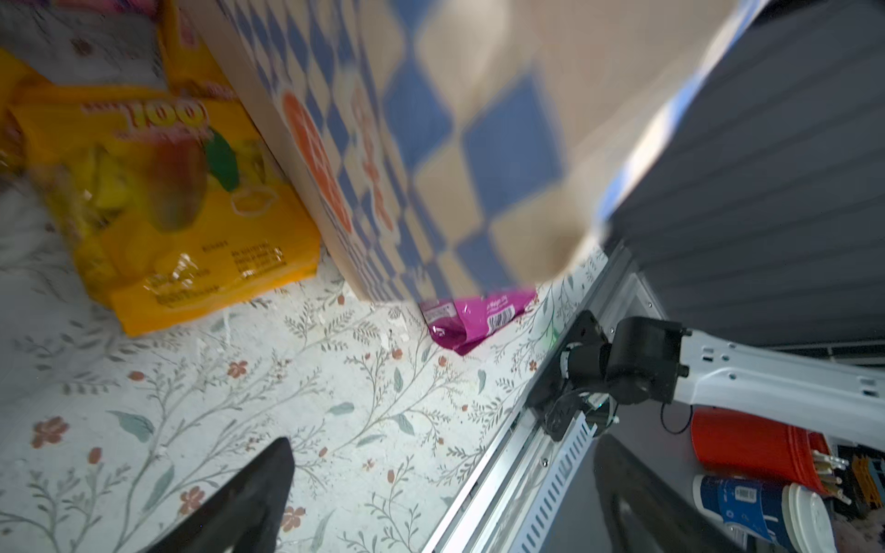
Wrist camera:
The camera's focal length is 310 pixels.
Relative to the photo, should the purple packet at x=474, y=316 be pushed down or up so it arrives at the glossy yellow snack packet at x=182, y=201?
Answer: Up
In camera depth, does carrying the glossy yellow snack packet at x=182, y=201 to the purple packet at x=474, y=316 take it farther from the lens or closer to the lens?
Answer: Farther
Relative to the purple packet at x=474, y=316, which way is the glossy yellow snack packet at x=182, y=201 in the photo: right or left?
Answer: Left
